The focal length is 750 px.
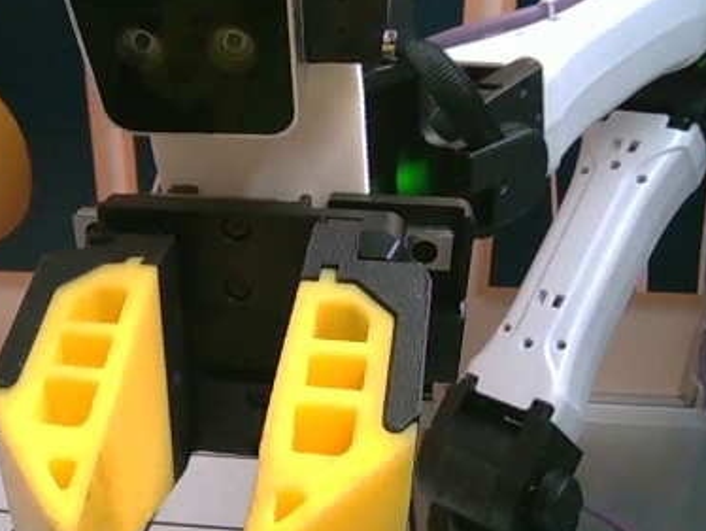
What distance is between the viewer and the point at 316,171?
0.17m

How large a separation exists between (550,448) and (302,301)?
1.003 feet

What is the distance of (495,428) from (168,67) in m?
0.33

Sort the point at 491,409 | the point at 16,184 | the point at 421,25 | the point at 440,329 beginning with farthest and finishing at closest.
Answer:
the point at 16,184 > the point at 421,25 > the point at 491,409 > the point at 440,329

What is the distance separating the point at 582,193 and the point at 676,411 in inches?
15.29

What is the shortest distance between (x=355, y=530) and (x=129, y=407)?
0.156ft

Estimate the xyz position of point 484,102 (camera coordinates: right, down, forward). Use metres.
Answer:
(0.047, -0.058, 0.282)

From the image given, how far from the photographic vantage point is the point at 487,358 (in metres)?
0.45

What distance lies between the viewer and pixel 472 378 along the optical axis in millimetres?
445

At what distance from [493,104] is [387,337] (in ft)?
0.57

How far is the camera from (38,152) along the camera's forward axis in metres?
0.73

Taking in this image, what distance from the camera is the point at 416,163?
0.897 feet

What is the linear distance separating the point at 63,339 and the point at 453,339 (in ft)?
0.30

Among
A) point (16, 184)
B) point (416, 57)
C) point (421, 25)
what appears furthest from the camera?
point (16, 184)

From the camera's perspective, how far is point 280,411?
0.12 meters

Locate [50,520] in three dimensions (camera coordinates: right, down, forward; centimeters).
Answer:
(-4.7, 3.9, 10.8)

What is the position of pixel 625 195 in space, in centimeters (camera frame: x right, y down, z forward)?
(15.1, -3.8, 44.0)

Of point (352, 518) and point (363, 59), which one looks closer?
point (352, 518)

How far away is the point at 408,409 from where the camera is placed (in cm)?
12.7

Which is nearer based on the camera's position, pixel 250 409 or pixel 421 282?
pixel 421 282

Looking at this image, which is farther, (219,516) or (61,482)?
(219,516)

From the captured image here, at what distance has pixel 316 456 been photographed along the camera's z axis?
11.9 centimetres

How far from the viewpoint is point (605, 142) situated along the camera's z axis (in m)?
0.45
